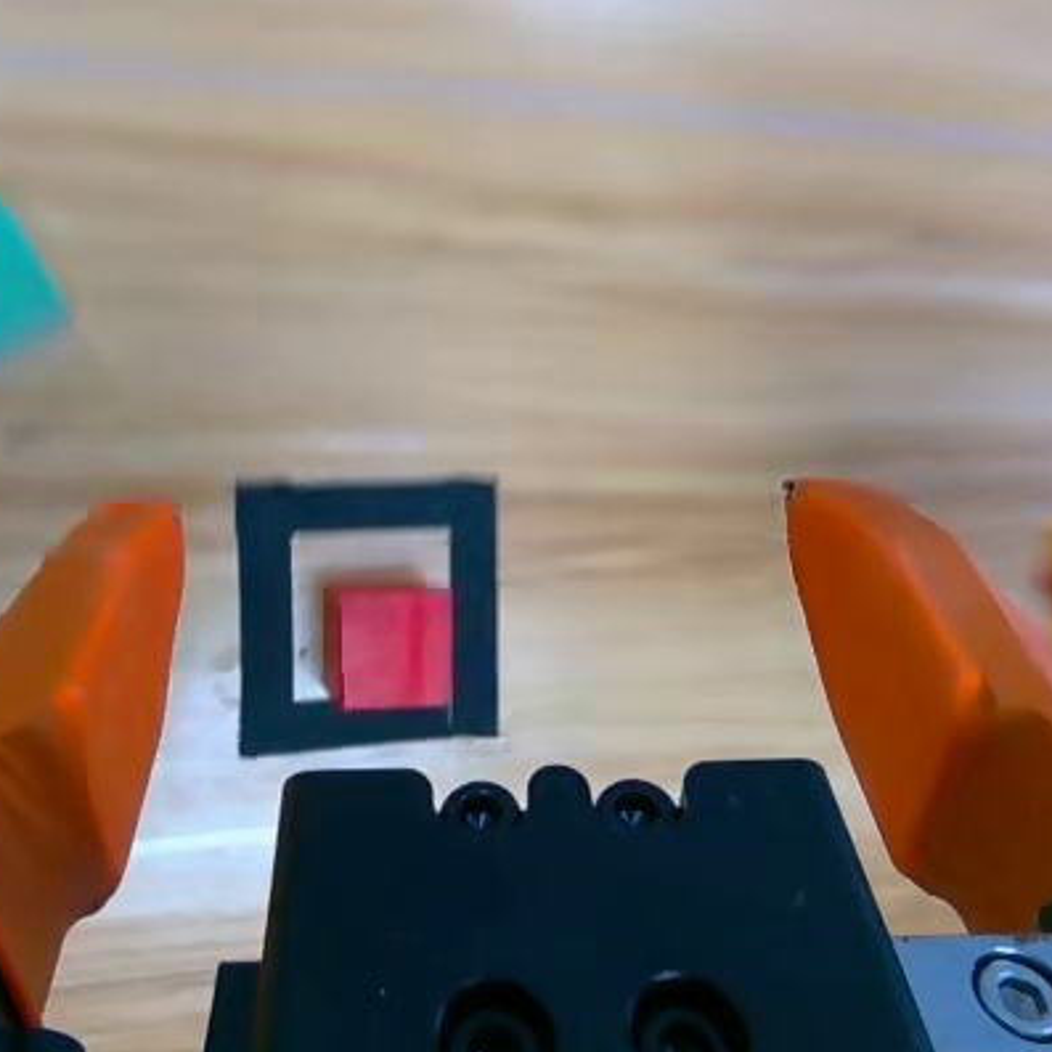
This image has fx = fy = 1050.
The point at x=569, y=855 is 328 millimetres above the table.
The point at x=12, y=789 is 298 millimetres above the table.
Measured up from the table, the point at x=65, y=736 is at 296 millimetres.
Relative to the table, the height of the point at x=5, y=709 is 296 millimetres.
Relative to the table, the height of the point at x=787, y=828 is 331 millimetres.
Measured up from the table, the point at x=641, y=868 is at 330 millimetres.
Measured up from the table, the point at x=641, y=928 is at 334 millimetres.
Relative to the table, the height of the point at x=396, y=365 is 0 millimetres.
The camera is 398 millimetres above the table.
